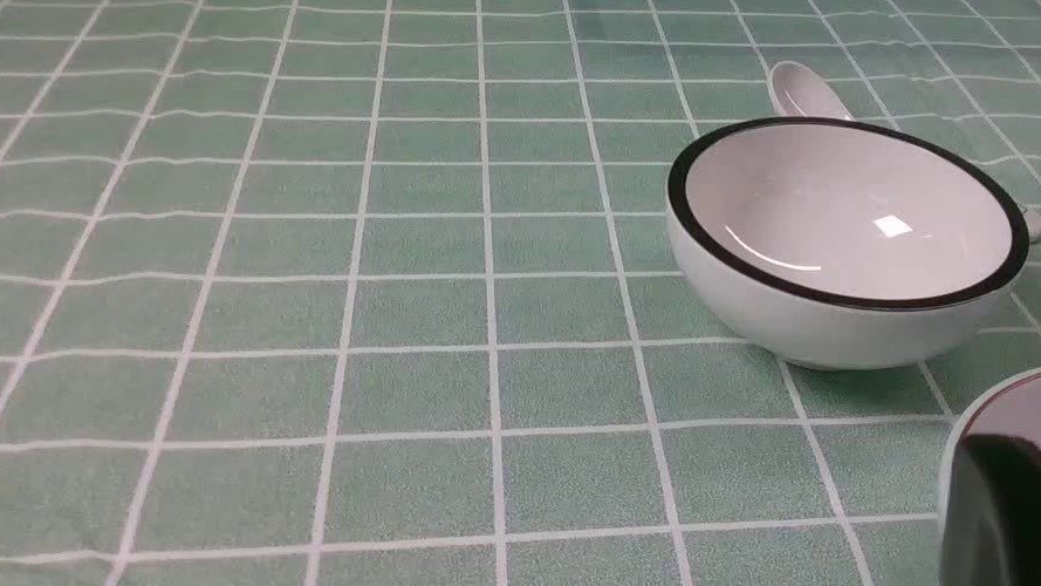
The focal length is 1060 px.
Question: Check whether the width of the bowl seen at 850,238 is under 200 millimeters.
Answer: yes

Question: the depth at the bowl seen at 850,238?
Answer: 371 millimeters

